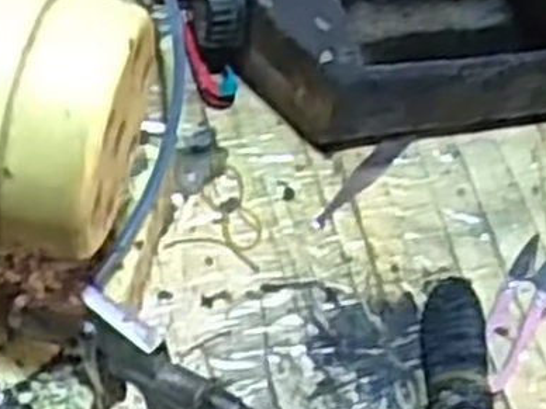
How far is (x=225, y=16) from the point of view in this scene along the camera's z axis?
0.56m

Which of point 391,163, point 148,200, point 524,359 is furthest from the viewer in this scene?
point 391,163

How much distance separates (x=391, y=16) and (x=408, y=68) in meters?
0.08

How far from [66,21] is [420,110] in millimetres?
270

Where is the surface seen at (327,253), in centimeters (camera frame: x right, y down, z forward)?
(2.7, 2.5, 53.7)

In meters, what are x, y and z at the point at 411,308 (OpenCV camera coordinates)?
(0.068, 0.052, 0.527)

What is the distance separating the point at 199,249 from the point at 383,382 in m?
0.11

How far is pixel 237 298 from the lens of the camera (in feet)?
1.70

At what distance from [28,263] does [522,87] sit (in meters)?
0.28

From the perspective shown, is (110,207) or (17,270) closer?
(110,207)

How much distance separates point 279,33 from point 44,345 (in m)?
0.21

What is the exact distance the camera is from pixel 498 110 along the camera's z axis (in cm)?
57.6

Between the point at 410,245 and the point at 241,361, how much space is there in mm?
110

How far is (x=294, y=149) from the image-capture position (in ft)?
1.86

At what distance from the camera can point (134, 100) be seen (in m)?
0.38

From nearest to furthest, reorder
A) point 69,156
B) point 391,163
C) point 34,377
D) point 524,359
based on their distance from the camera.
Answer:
point 69,156
point 34,377
point 524,359
point 391,163

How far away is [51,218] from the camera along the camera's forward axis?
335 millimetres

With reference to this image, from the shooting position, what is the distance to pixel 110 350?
39.9cm

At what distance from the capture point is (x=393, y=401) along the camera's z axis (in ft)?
1.63

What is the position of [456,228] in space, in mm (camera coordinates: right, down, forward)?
(95, 13, 556)

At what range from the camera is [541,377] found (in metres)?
0.52

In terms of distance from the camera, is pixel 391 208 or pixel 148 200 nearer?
pixel 148 200

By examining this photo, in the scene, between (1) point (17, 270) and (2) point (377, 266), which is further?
(2) point (377, 266)
